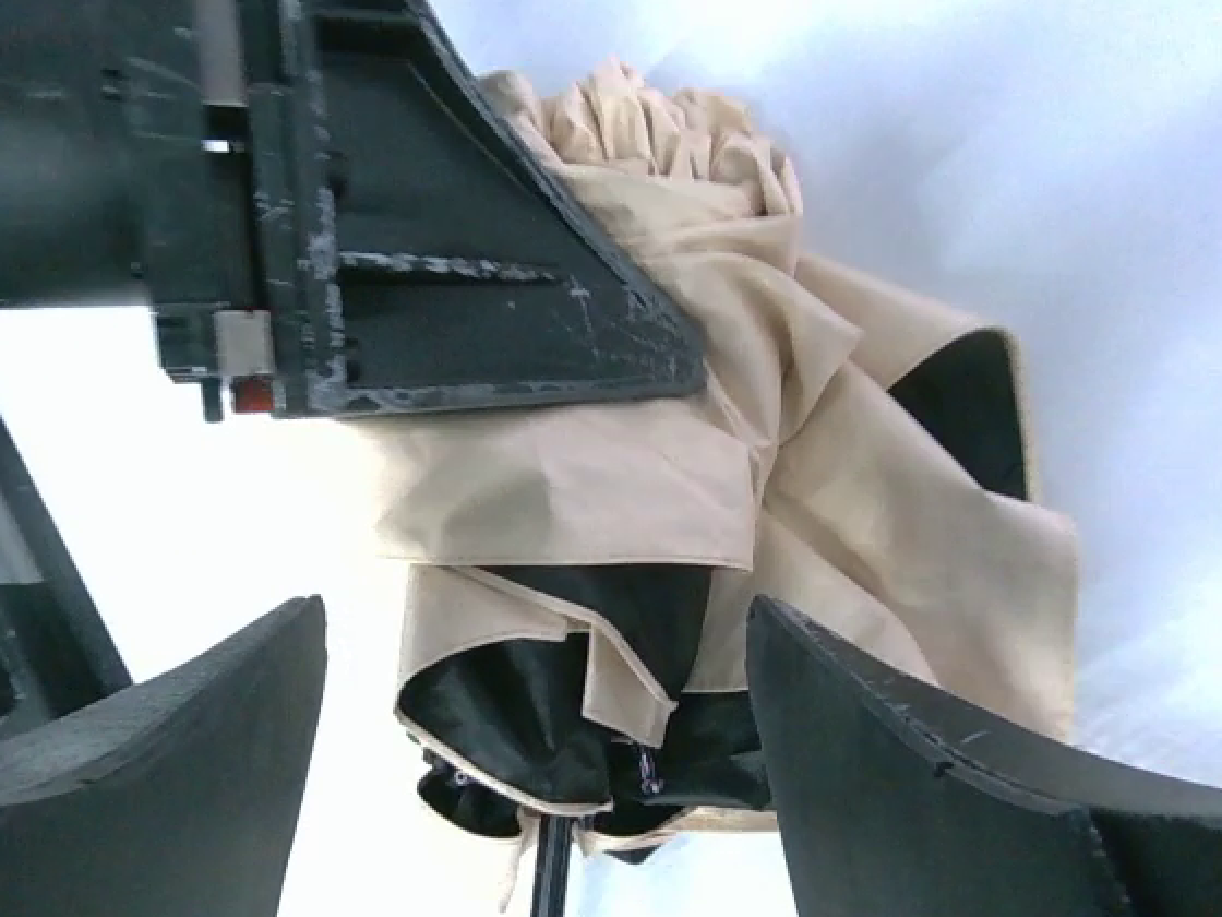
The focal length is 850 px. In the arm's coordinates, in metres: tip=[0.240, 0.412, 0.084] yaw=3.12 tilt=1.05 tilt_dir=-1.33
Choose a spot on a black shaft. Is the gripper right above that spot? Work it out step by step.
Black shaft: pixel (555, 843)
Where the gripper would land: (547, 615)
Offset right in the image ≈ -0.013 m
Offset up in the image ≈ -0.049 m
Image right, in the arm's axes = (cos(yaw), sin(yaw)) = (cos(3.12), sin(3.12)) = (-1.000, 0.022)
Image up, in the arm's axes = (-sin(yaw), cos(yaw)) = (-0.022, -1.000)
Move = offset right · image right + offset up · image up = -0.013 · (-1.000, 0.022) + (-0.049) · (-0.022, -1.000) = (0.014, 0.049) m
Target = tip + move = (0.240, 0.412) + (0.014, 0.049) = (0.254, 0.461) m
Distance to move = √(0.014² + 0.049²) = 0.051 m
Lined up (within 0.02 m)? 0.051 ≥ 0.02, so no
